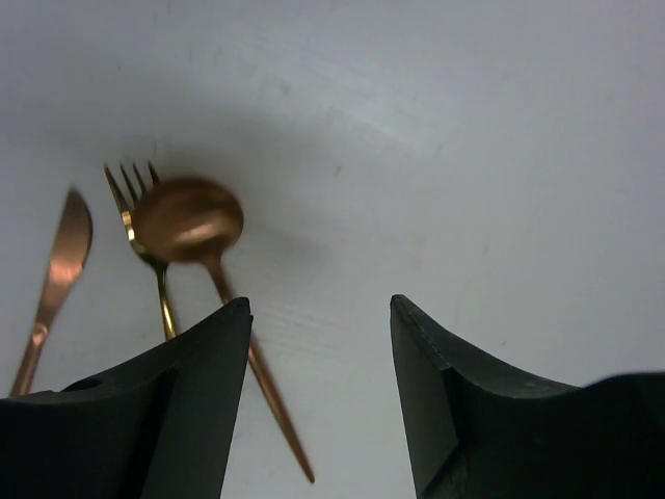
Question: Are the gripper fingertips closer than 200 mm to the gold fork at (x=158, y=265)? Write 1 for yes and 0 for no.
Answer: 1

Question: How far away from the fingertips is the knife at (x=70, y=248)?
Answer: Distance is 135 mm.

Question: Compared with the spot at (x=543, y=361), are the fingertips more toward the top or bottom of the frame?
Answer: The fingertips are nearer the top of the frame than the spot at (x=543, y=361).

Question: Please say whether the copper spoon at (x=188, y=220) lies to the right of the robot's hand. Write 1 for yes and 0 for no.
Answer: 0

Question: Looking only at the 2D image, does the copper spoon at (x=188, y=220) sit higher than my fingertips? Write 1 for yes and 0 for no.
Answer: 1.

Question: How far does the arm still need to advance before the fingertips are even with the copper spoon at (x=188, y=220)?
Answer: About 49 mm along the axis.

